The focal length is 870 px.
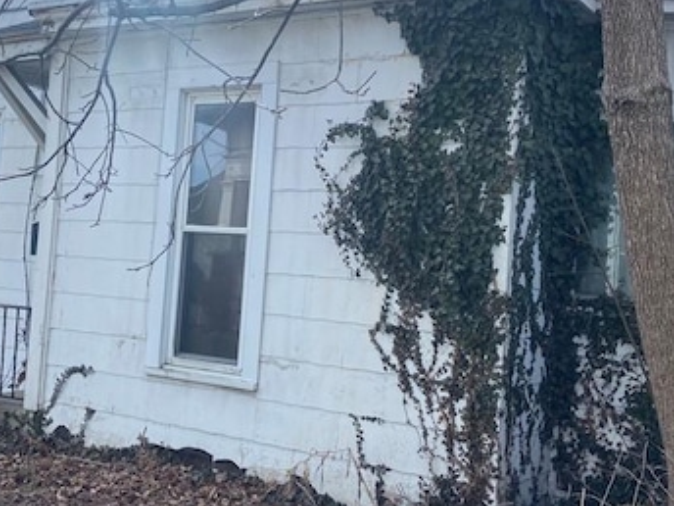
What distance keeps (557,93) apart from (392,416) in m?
2.16

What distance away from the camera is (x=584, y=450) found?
17.6 feet

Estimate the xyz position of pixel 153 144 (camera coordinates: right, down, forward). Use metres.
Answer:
(-1.34, -0.79, 6.27)

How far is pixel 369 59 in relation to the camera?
17.8 ft

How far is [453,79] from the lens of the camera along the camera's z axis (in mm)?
5104

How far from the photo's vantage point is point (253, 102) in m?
5.88

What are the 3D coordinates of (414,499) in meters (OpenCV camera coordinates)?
(0.45, 1.43, 5.11)

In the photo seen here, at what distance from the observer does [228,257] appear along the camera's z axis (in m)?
6.00

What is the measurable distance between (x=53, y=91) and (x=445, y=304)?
3768mm

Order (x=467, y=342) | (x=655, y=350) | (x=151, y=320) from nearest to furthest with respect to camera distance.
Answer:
(x=655, y=350), (x=467, y=342), (x=151, y=320)

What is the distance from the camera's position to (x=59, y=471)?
5951 millimetres

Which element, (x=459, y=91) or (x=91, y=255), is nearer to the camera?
(x=459, y=91)

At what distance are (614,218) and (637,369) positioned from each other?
95 centimetres

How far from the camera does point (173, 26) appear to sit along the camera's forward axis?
6173 millimetres

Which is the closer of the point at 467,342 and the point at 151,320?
the point at 467,342

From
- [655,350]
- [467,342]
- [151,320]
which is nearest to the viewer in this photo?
[655,350]

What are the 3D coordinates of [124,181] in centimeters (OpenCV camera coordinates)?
(-158, -53, 639)

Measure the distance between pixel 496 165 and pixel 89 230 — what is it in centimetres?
324

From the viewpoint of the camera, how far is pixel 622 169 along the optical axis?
415 cm

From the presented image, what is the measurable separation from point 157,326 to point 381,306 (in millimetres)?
1747

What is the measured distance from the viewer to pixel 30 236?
323 inches

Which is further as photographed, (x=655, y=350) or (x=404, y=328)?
(x=404, y=328)

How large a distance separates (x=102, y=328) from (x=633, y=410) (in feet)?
12.2
